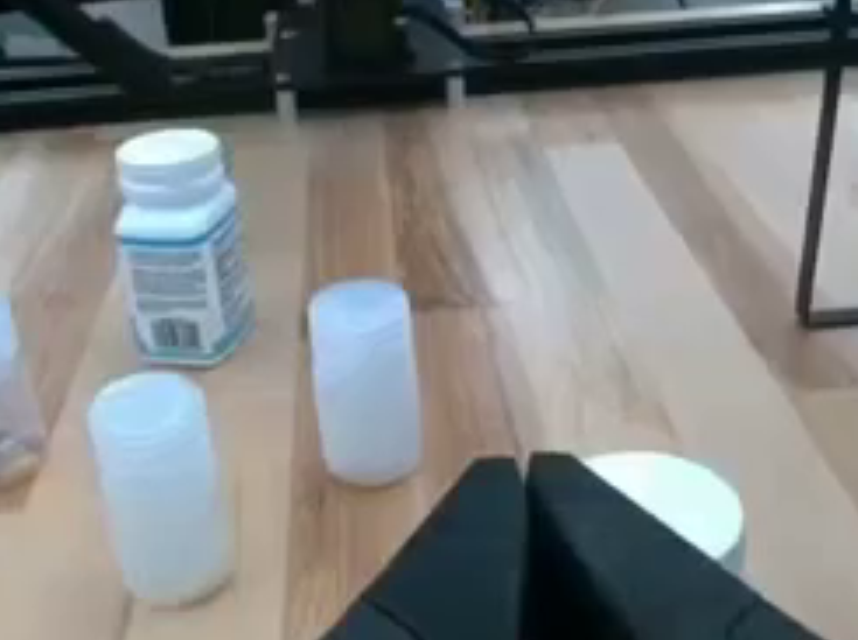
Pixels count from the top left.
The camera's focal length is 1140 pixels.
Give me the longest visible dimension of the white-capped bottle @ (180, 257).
~0.091 m
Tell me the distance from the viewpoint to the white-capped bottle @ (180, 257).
~0.424 m
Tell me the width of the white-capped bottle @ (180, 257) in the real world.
~0.045 m
